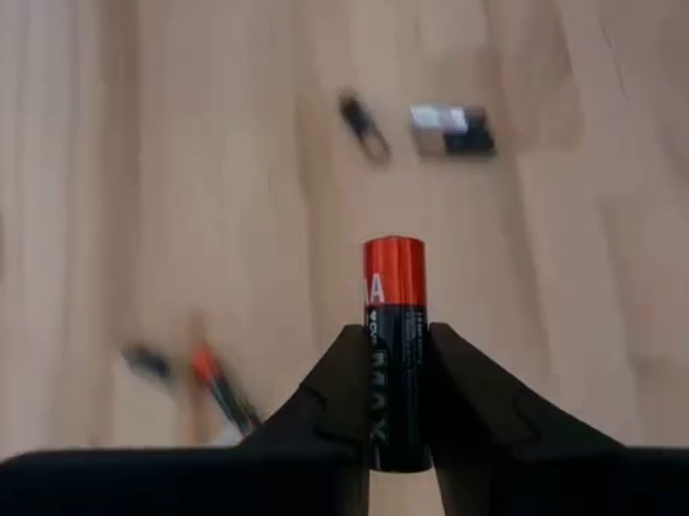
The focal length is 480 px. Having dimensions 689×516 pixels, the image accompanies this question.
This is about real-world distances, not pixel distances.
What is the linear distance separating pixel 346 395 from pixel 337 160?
10.29 inches

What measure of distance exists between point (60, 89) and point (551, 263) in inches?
14.12

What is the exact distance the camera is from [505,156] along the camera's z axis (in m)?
0.309

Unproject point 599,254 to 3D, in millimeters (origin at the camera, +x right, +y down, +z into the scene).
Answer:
(157, -2, 292)

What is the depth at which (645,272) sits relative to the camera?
0.288 metres

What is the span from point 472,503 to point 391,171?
0.262m

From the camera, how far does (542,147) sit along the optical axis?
308mm

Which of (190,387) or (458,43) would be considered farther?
(458,43)

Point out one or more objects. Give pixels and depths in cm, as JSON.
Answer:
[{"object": "red-and-black battery", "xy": [394, 350], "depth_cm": 9.2}]

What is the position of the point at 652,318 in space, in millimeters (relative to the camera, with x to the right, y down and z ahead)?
(184, 36, 283)

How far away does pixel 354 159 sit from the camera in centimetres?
31.8

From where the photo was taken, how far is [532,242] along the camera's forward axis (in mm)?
297

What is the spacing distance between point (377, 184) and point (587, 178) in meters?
0.132

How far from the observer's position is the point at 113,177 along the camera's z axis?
1.084 ft

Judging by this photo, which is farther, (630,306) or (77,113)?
(77,113)

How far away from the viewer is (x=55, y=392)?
12.03 inches

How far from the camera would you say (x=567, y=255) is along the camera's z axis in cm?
29.4

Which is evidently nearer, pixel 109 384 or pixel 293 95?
pixel 109 384
